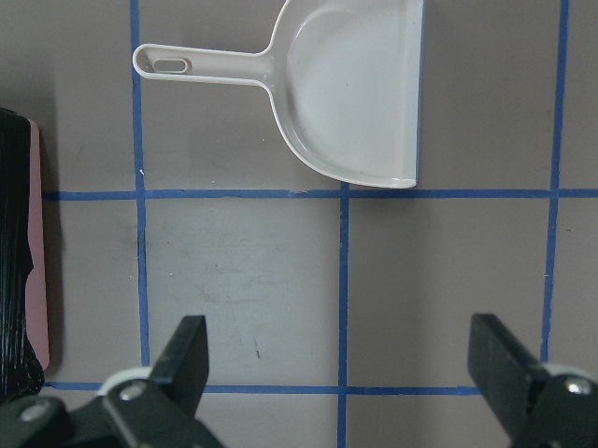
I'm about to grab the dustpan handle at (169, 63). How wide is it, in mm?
30 millimetres.

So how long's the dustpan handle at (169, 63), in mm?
139 millimetres.

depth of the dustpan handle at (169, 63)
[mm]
432 millimetres.

